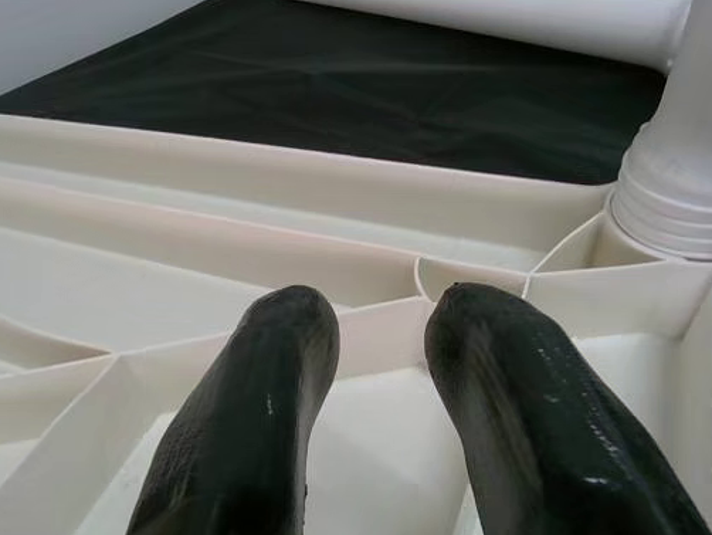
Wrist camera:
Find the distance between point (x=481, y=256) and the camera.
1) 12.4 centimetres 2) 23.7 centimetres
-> 2) 23.7 centimetres
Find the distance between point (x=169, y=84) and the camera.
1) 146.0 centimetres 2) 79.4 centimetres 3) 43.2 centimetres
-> 3) 43.2 centimetres
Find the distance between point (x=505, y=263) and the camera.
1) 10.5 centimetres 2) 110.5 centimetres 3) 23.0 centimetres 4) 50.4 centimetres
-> 3) 23.0 centimetres
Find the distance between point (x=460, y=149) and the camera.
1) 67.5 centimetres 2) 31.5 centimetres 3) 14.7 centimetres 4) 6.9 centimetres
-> 2) 31.5 centimetres
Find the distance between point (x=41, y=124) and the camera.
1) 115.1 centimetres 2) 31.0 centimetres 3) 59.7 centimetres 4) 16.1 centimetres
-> 2) 31.0 centimetres
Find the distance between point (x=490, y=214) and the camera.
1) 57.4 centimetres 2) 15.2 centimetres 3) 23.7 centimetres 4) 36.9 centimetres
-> 3) 23.7 centimetres
